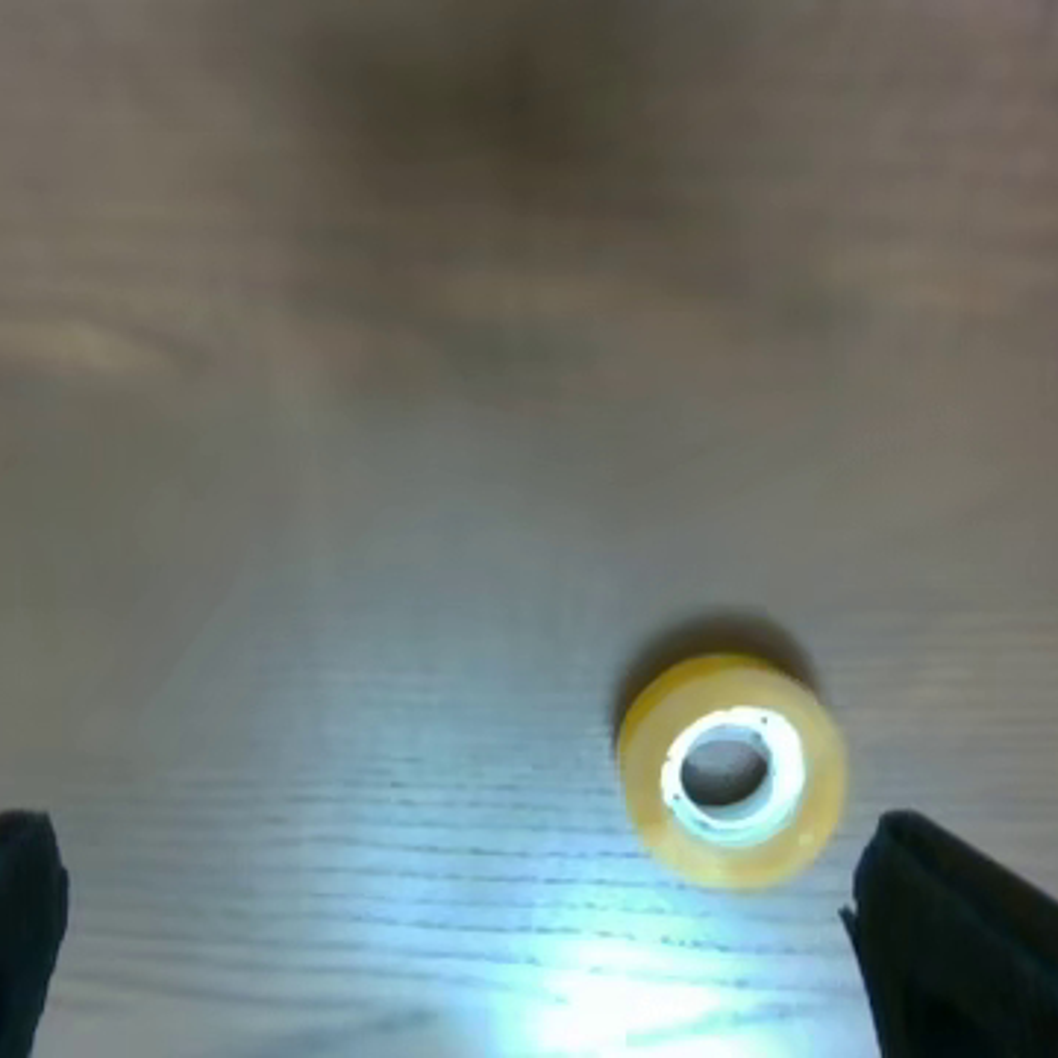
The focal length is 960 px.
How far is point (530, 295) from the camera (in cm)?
25.0
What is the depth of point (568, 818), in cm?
25.7
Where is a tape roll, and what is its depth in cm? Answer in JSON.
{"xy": [721, 700], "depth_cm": 23.3}
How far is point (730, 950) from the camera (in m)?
0.26
